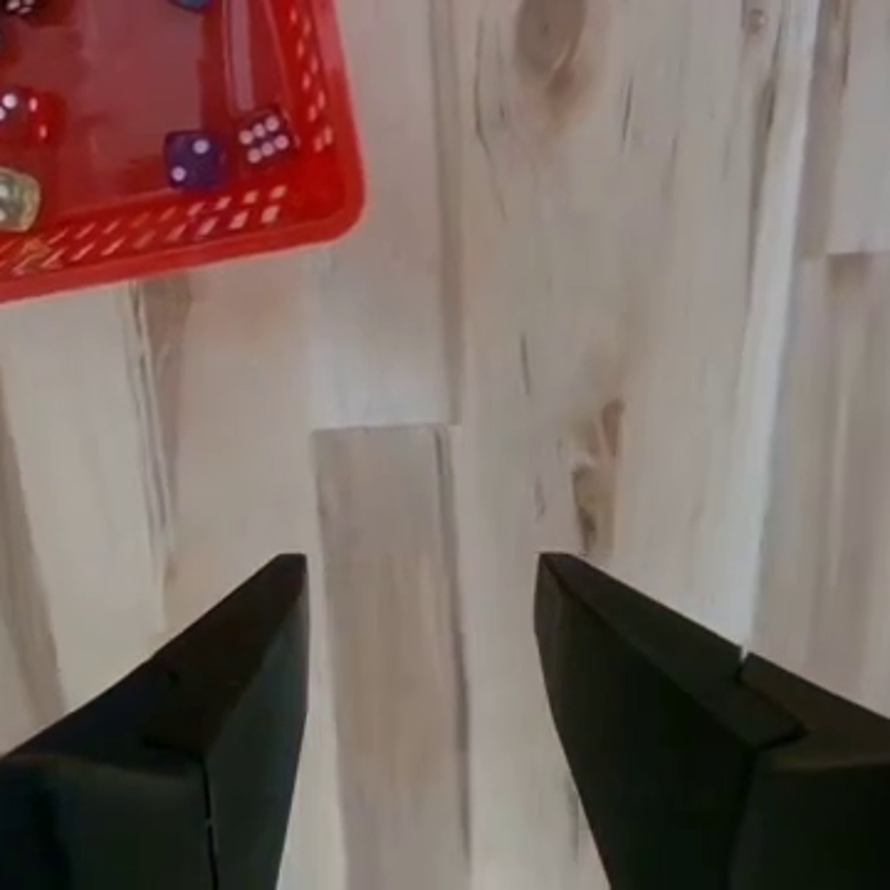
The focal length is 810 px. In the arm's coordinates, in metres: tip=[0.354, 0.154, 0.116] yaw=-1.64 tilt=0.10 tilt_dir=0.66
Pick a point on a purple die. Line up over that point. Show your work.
Purple die: pixel (196, 152)
Going straight down, the gripper lands at: (425, 387)
Offset right in the picture ≈ -0.057 m
Offset up in the picture ≈ 0.062 m
Picture right, in the arm's axes = (cos(yaw), sin(yaw)) = (cos(-1.64), sin(-1.64)) = (-0.069, -0.998)
Picture up, in the arm's axes = (-sin(yaw), cos(yaw)) = (0.998, -0.069)
Move = offset right × picture right + offset up × picture up = -0.057 × (-0.069, -0.998) + 0.062 × (0.998, -0.069) = (0.066, 0.053) m
New position = tip + move = (0.354, 0.154) + (0.066, 0.053) = (0.420, 0.207) m
Distance to move = √(0.066² + 0.053²) = 0.085 m
Lined up before moving (within 0.02 m)? 0.085 ≥ 0.02, so no
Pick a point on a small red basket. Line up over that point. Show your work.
Small red basket: pixel (156, 70)
Going straight down, the gripper lands at: (425, 387)
Offset right in the picture ≈ -0.070 m
Offset up in the picture ≈ 0.082 m
Picture right, in the arm's axes = (cos(yaw), sin(yaw)) = (cos(-1.64), sin(-1.64)) = (-0.069, -0.998)
Picture up, in the arm's axes = (-sin(yaw), cos(yaw)) = (0.998, -0.069)
Move = offset right × picture right + offset up × picture up = -0.070 × (-0.069, -0.998) + 0.082 × (0.998, -0.069) = (0.087, 0.064) m
New position = tip + move = (0.354, 0.154) + (0.087, 0.064) = (0.441, 0.218) m
Distance to move = √(0.087² + 0.064²) = 0.108 m
Lined up before moving (within 0.02 m)? 0.108 ≥ 0.02, so no
